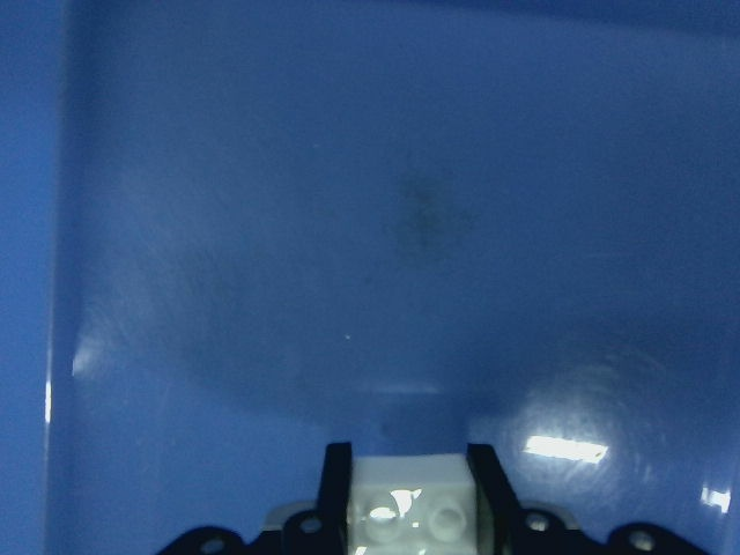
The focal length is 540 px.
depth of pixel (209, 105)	166 mm
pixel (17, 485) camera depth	165 mm
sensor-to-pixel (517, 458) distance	173 mm
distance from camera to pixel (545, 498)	175 mm
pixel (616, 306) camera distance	166 mm
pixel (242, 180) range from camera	168 mm
